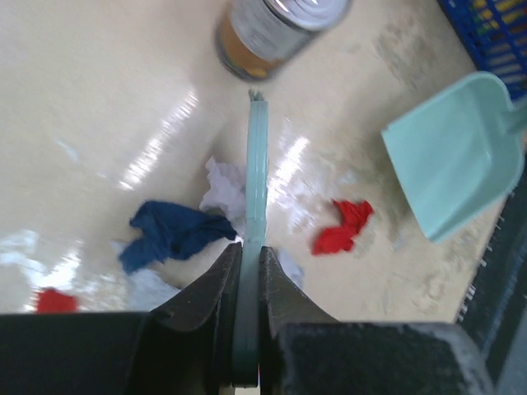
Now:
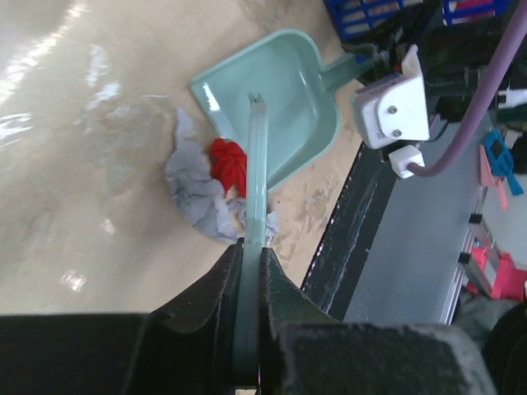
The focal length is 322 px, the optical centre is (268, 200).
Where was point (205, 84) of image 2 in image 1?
moved
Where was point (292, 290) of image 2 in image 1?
on the gripper
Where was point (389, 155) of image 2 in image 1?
out of view
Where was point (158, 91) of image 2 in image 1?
[326, 148]
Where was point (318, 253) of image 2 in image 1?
[470, 297]
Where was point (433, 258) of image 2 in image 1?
out of view
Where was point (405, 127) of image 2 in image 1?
out of view
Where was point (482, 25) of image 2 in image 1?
out of view
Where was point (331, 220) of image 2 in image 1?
[483, 263]
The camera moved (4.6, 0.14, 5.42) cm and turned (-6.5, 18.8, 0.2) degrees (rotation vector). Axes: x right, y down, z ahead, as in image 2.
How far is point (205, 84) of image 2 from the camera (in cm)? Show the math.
In image 1: it moved, so can't triangulate
Depth ≈ 30.6 cm
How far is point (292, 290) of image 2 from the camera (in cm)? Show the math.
In image 1: it moves with the camera, so can't triangulate
Depth ≈ 9.4 cm
